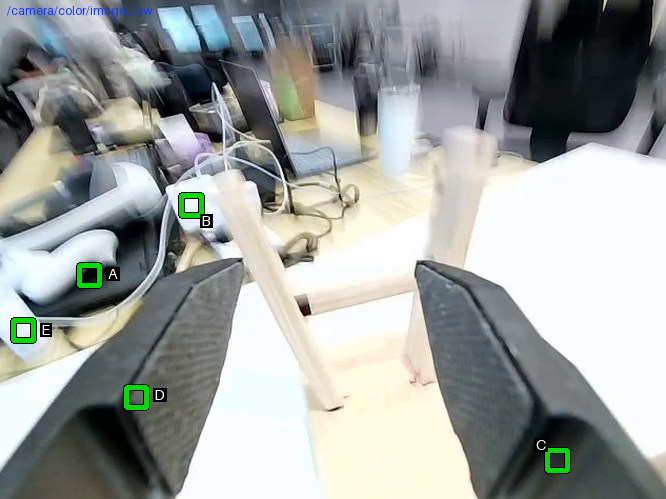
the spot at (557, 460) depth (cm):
4.9
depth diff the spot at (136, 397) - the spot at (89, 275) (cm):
-43.1
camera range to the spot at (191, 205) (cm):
52.2
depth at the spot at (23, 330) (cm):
36.8
